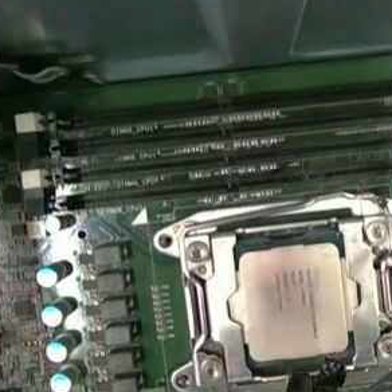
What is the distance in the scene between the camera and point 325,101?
0.667 ft

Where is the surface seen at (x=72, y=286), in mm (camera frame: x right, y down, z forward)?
(-48, 36, 221)

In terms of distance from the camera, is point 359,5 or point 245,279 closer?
point 359,5

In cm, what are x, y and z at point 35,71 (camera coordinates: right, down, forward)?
(-5.4, -4.3, 19.1)

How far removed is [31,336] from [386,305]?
14.0 centimetres

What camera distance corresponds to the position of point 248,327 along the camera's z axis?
206 mm

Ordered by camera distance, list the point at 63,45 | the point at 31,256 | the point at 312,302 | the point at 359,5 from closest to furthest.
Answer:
the point at 359,5 → the point at 63,45 → the point at 312,302 → the point at 31,256

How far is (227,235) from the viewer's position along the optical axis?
0.680 feet

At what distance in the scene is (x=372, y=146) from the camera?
0.201m

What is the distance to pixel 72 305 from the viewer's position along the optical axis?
22.1 cm

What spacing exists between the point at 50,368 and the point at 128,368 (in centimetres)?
3.3

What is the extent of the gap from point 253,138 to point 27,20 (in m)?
0.094

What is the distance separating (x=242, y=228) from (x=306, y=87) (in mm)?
61

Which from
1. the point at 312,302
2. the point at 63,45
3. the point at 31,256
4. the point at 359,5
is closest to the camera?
the point at 359,5

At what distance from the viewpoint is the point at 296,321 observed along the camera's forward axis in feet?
0.665

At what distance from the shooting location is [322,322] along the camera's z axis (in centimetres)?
20.2

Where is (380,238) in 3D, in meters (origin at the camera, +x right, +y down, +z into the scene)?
(0.072, 0.017, 0.199)

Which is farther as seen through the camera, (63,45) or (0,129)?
(0,129)

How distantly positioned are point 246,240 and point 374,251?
51 millimetres

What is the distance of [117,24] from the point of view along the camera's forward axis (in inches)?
5.92

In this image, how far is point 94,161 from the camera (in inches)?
8.51

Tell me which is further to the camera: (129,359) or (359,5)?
(129,359)

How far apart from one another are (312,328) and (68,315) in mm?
97
